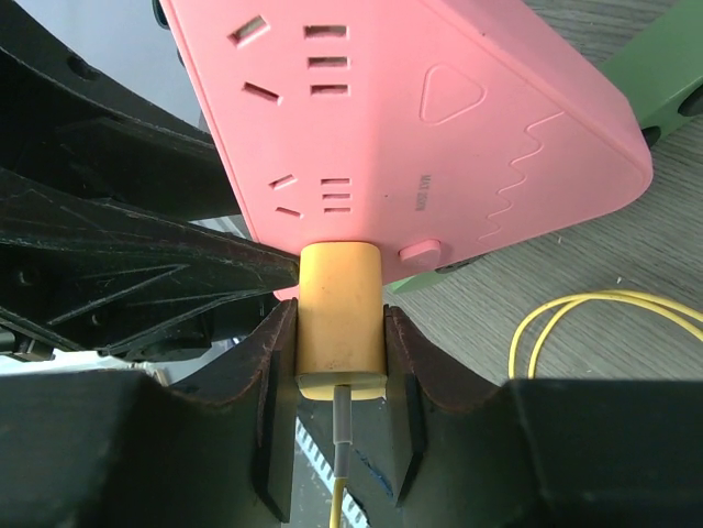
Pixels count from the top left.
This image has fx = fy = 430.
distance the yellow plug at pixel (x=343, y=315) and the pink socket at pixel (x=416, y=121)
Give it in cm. Around 5.8 cm.
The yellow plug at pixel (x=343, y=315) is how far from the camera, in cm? Around 12.5 cm.
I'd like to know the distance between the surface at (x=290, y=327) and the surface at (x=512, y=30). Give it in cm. Around 8.7 cm.
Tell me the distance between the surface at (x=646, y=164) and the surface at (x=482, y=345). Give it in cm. Around 17.5 cm.
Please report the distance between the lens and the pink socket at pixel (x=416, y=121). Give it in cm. Around 9.6 cm.
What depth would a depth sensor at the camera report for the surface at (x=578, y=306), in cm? Around 22.3 cm.
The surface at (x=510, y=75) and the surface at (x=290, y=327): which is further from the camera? The surface at (x=290, y=327).
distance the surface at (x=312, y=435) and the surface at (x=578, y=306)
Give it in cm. Around 28.0 cm.
